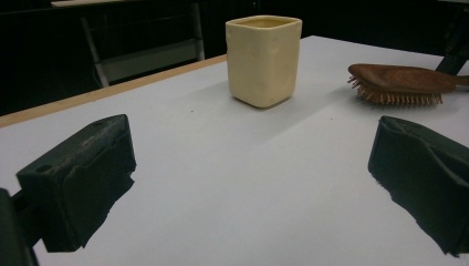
> Does moving the cup a short way to the left in the image take it farther from the brown wooden hairbrush?
(A) yes
(B) no
A
> Turning the picture 90 degrees clockwise into portrait, which half would hold the brown wooden hairbrush, the bottom or top?
(A) bottom
(B) top
A
